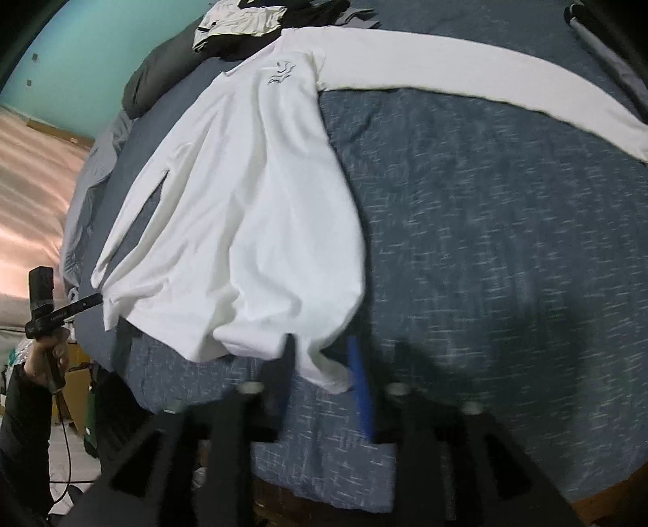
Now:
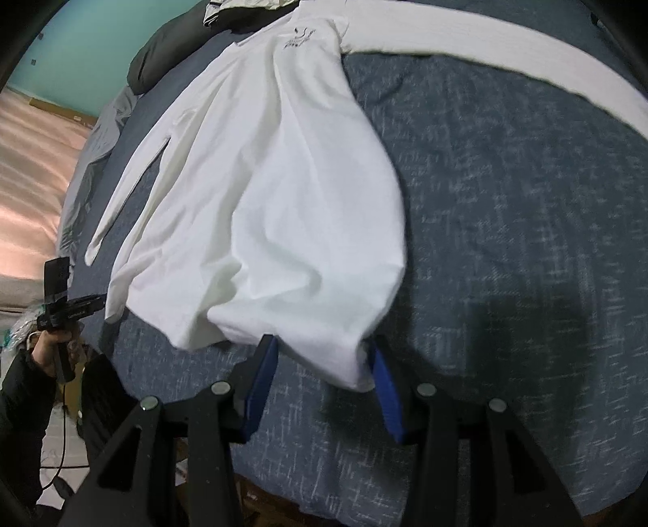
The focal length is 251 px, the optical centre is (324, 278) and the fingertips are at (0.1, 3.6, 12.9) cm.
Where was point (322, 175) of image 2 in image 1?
[302, 218]
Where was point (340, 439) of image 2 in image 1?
[320, 429]
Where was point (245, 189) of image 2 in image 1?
[239, 227]
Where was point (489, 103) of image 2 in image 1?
[446, 136]
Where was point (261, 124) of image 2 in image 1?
[249, 164]
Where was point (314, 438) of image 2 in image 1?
[301, 429]
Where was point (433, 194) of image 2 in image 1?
[389, 229]
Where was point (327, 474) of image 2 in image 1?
[311, 458]
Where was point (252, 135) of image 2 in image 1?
[242, 174]
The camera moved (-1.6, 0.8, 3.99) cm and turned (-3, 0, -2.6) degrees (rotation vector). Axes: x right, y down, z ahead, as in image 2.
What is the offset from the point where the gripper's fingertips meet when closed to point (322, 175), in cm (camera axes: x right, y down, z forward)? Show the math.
Match in image 1: (302, 218)
Lens distortion: too large to triangulate
Estimated depth ~ 15.8 cm
Right of the camera ~ -0.1 cm
Down from the camera ~ -6.9 cm
From the fingertips = (right, down, depth) - fingertips = (-0.1, -6.9, 15.8) - (0.1, 3.6, 12.9) = (-0.2, -10.5, 2.9) cm
If I closed now, would that point be between the fingertips? no
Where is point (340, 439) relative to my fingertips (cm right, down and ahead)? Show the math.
Match in image 1: (320, 429)
Lens distortion: large, but it mostly cancels out here
Corrected for the turn = (320, 429) rotated by (3, 0, 2.6) degrees = (314, 411)
Disparity in y = 411 - 439 = -28 px
Pixels from centre = 411 - 278 = 133 px
Depth = (focal length * move down - pixels from centre * move ahead) / disparity = (251 * 0.8 - 133 * 3.99) / (-28) = (200.8 - 530.67) / (-28) = -329.87 / (-28) = 11.8 cm
Right of the camera ~ 0.9 cm
Down from the camera ~ 8.9 cm
From the fingertips = (right, down, depth) - fingertips = (0.9, 8.9, 11.8) - (0.1, 3.6, 12.9) = (0.8, 5.3, -1.1) cm
If I closed now, would that point be between the fingertips? no
